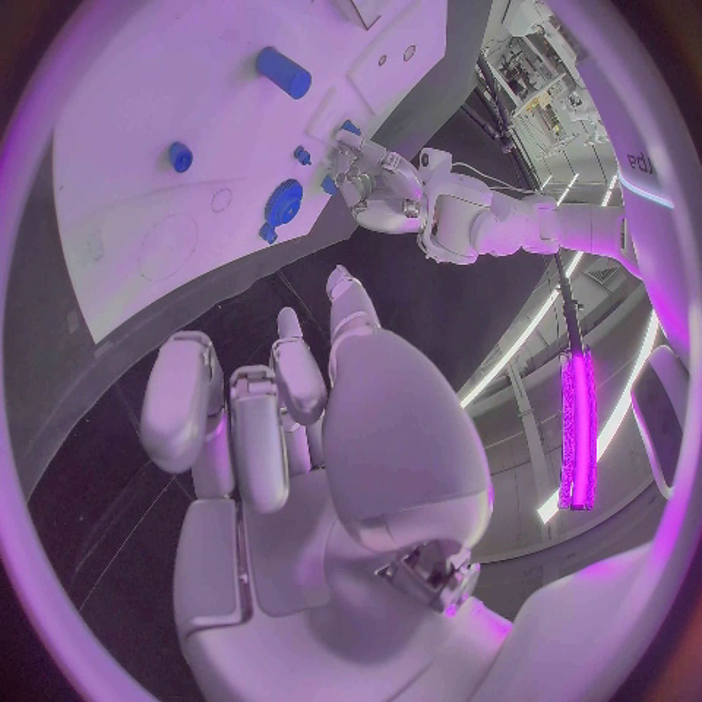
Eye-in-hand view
Camera distance of the spot at pixel column 405, row 290? Report lengths in meters. 1.069
distance from camera to the spot at pixel column 515, row 372? Report lengths in meters. 1.950
Is the distance from the camera to the spot at pixel column 247, row 353 smaller than the distance from the camera to the spot at pixel column 503, row 476? Yes
Checking: how far is the spot at pixel column 473, row 364 from my camera right now? Report lengths in meters. 1.155
Tell me if the spot at pixel column 515, row 263 is beyond 0.6 m from the camera. Yes
Find the depth of the spot at pixel column 511, row 290. Report lengths in meters. 0.999
